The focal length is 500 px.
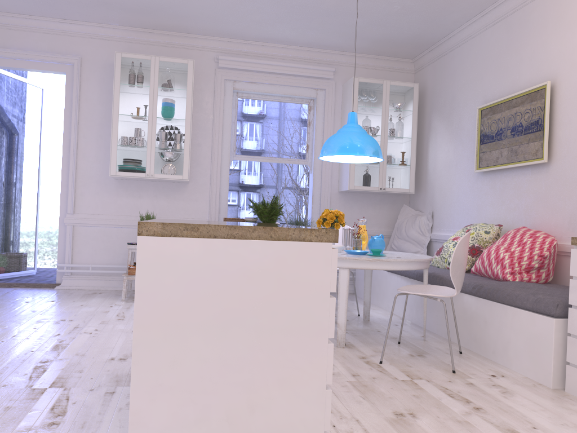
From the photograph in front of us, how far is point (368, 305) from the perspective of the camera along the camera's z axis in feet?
14.6

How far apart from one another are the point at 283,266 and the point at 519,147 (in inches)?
128

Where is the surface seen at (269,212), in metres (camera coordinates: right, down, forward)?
(-0.20, -0.04, 5.37)

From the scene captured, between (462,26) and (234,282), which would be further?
(462,26)

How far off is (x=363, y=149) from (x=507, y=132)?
1319 mm

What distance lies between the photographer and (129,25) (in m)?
5.51

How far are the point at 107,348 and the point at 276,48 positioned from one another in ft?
13.4

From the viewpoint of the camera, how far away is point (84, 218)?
5533 mm

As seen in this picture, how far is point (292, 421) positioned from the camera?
5.44ft

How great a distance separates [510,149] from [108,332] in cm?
356

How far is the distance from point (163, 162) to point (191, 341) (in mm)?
3997

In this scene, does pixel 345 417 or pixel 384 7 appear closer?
pixel 345 417

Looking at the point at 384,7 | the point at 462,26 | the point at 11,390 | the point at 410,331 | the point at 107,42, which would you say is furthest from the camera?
the point at 107,42

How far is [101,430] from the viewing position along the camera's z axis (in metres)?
1.98

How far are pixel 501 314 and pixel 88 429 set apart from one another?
250 centimetres

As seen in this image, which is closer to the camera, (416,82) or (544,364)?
(544,364)

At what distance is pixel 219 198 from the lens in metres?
5.88

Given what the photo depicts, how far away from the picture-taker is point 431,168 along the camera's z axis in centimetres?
579

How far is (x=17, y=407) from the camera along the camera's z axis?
7.12ft

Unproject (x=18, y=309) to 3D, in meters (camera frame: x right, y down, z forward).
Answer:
(-2.30, 0.79, 4.25)

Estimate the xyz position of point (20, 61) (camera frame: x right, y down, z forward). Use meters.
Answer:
(-2.93, -1.69, 5.45)

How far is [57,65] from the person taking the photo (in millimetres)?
5528

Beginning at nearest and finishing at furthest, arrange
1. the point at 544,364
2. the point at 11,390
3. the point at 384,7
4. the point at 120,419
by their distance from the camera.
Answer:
1. the point at 120,419
2. the point at 11,390
3. the point at 544,364
4. the point at 384,7
